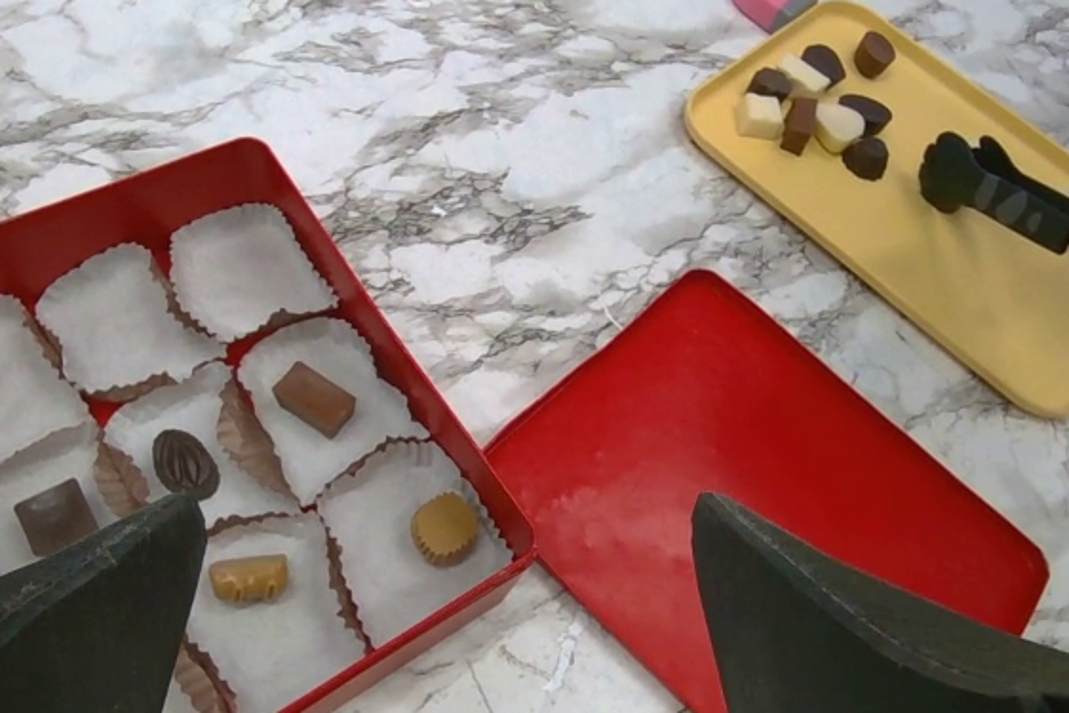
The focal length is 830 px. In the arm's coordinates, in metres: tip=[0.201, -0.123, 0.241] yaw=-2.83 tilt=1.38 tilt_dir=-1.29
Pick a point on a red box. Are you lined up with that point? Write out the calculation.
Red box: pixel (35, 231)
Where the gripper would land if lowered vertically: (382, 710)
Gap right in the picture ≈ -0.170 m
Gap up in the picture ≈ 0.193 m
Picture right, in the arm's axes = (cos(yaw), sin(yaw)) = (cos(-2.83), sin(-2.83)) = (-0.952, -0.307)
Picture up, in the arm's axes = (-sin(yaw), cos(yaw)) = (0.307, -0.952)
Move = gap right * picture right + gap up * picture up = -0.170 * (-0.952, -0.307) + 0.193 * (0.307, -0.952) = (0.221, -0.132) m
Goal = tip + move = (0.201, -0.123) + (0.221, -0.132) = (0.422, -0.255) m
Distance to move = sqrt(0.221^2 + (-0.132)^2) = 0.257 m
Lined up (within 0.02 m)? 0.257 >= 0.02, so no
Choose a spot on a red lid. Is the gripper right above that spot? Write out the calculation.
Red lid: pixel (737, 436)
Where the gripper would land if lowered vertically: (382, 710)
Gap right in the picture ≈ 0.180 m
Gap up in the picture ≈ 0.142 m
Picture right, in the arm's axes = (cos(yaw), sin(yaw)) = (cos(-2.83), sin(-2.83)) = (-0.952, -0.307)
Picture up, in the arm's axes = (-sin(yaw), cos(yaw)) = (0.307, -0.952)
Move = gap right * picture right + gap up * picture up = 0.180 * (-0.952, -0.307) + 0.142 * (0.307, -0.952) = (-0.128, -0.190) m
Goal = tip + move = (0.201, -0.123) + (-0.128, -0.190) = (0.073, -0.313) m
Distance to move = sqrt((-0.128)^2 + (-0.190)^2) = 0.229 m
Lined up (within 0.02 m)? 0.229 >= 0.02, so no
